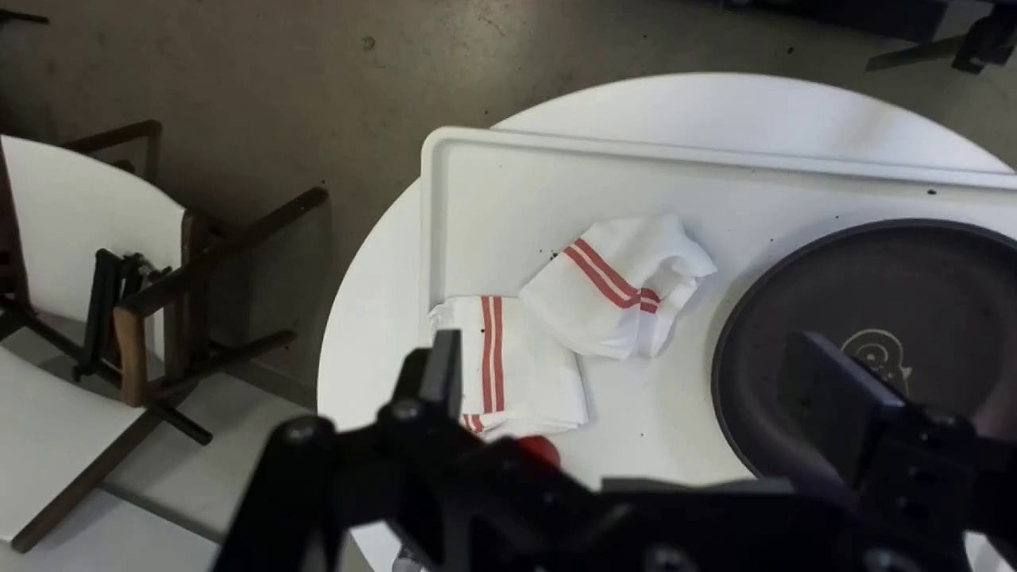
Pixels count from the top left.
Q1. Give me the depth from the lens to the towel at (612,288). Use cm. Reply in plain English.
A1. The estimated depth of the towel at (612,288) from the camera is 58.7 centimeters.

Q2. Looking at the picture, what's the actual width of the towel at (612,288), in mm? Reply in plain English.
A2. The real width of the towel at (612,288) is roughly 166 millimeters.

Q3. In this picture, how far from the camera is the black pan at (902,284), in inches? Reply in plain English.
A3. The camera is separated from the black pan at (902,284) by 22.1 inches.

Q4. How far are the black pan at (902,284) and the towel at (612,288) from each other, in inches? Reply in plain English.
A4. Measured in 3D, the distance from the black pan at (902,284) to the towel at (612,288) is 10.8 inches.

